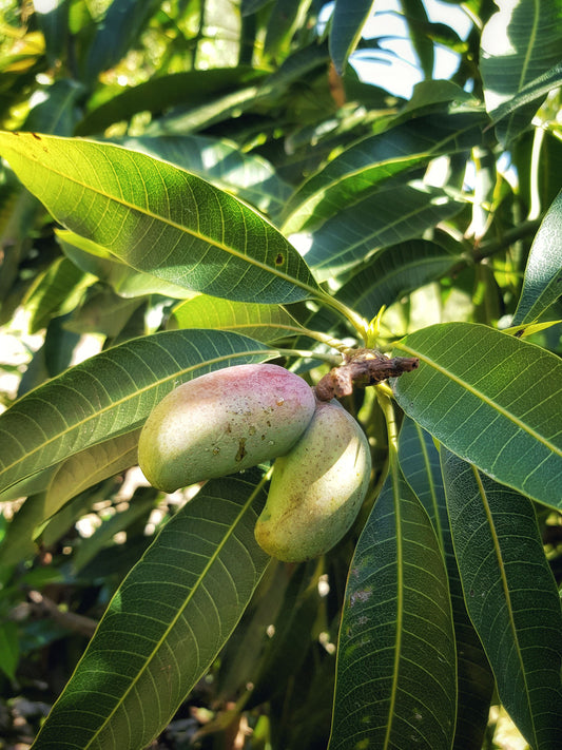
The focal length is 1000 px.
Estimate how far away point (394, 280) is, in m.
0.651
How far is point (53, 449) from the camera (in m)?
0.521
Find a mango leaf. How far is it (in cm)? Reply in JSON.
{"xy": [380, 164], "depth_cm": 59.8}
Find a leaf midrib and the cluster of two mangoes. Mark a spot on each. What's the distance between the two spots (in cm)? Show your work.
Leaf midrib: at (171, 222), depth ≈ 51.8 cm
Cluster of two mangoes: at (258, 436), depth ≈ 47.2 cm
Gap in the image plane ≈ 11.7 cm
Depth gap = 51.8 − 47.2 = 4.6 cm
Distance = √(gap in the image plane² + depth gap²) = √(11.7² + 4.6²) = 12.6 cm
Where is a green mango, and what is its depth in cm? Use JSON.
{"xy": [223, 425], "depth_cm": 46.2}
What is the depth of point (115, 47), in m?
0.866
